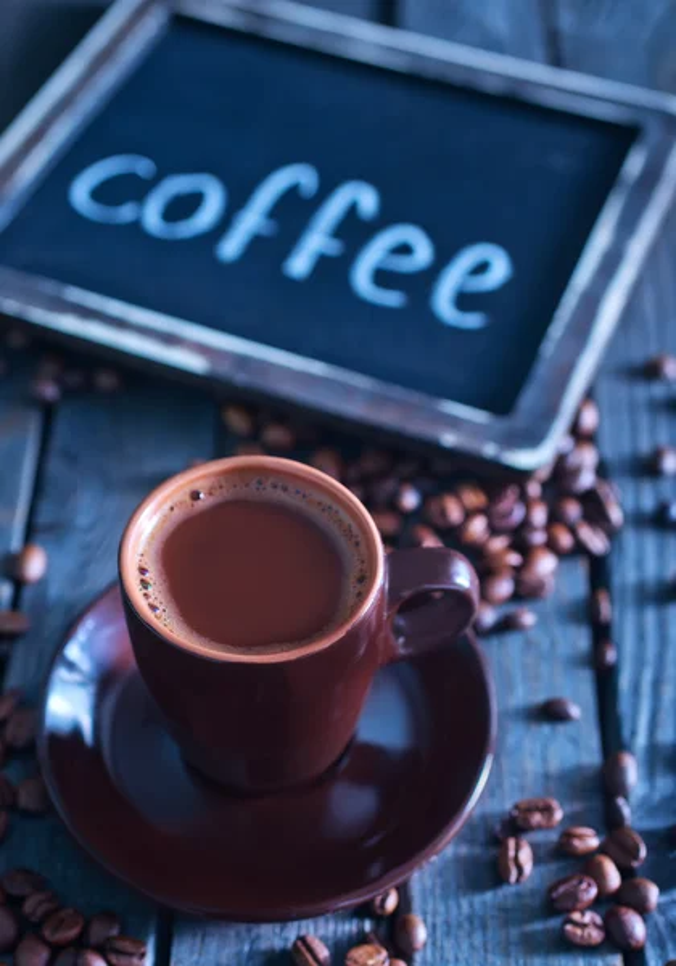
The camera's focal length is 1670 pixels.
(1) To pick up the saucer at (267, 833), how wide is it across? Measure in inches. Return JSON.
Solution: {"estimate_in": 4.5}
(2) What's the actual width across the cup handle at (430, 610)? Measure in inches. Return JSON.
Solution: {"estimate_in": 0.9}
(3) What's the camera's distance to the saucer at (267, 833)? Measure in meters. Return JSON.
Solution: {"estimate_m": 0.435}
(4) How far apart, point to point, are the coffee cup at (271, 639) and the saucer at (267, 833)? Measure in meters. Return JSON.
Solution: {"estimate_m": 0.060}
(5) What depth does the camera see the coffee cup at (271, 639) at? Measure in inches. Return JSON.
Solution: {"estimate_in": 16.0}
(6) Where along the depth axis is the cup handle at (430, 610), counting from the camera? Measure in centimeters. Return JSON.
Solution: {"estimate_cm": 43.6}
